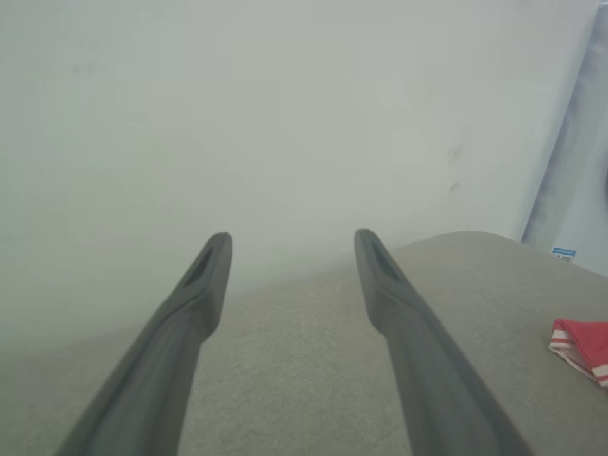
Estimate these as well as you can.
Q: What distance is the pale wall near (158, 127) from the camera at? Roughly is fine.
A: Around 40 cm
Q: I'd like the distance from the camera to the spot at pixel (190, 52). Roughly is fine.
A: Around 39 cm
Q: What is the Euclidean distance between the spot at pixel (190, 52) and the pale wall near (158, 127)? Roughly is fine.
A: Around 10 cm
